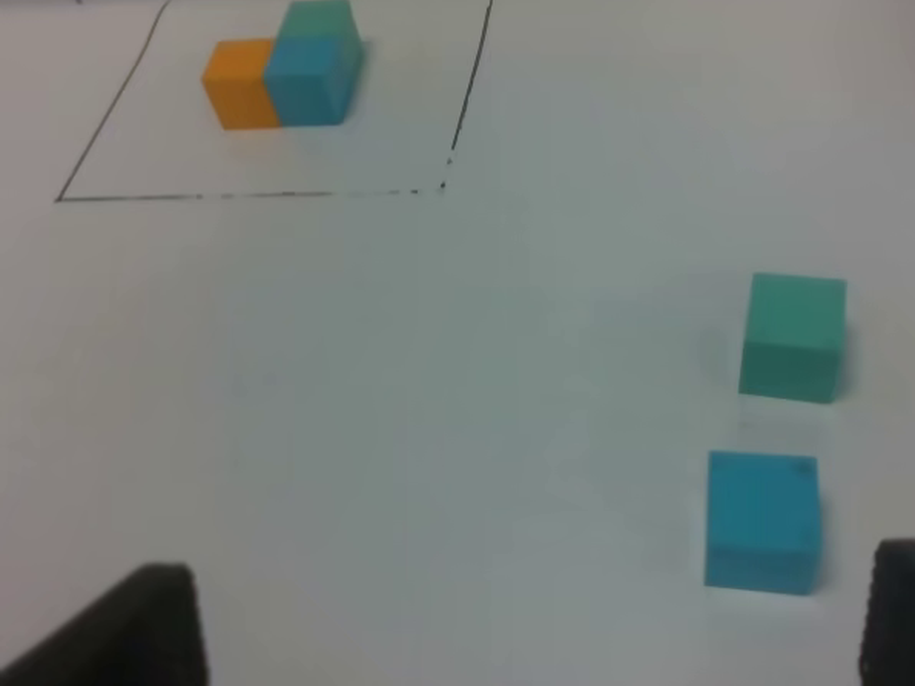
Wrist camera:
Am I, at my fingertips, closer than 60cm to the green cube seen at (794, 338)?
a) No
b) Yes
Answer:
b
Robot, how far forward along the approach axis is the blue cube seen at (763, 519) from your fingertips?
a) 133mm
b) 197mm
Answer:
b
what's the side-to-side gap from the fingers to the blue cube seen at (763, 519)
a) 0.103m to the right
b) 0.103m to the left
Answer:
a
